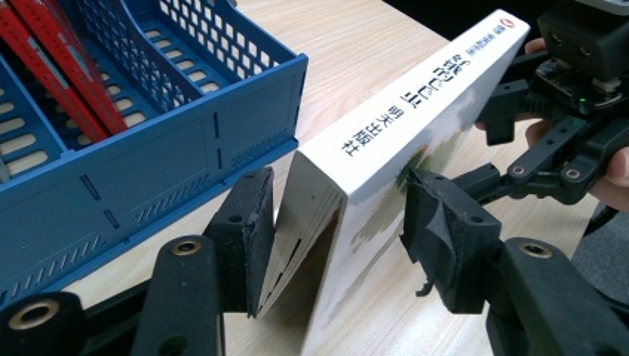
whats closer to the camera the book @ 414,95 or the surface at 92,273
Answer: The book @ 414,95
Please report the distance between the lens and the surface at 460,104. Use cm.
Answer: ~13.0 centimeters
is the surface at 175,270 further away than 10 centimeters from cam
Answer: No
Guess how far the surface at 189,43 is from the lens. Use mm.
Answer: ~369 millimeters
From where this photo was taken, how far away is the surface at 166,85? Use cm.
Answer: ~25.0 centimeters
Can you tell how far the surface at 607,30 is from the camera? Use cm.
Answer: ~15.3 centimeters
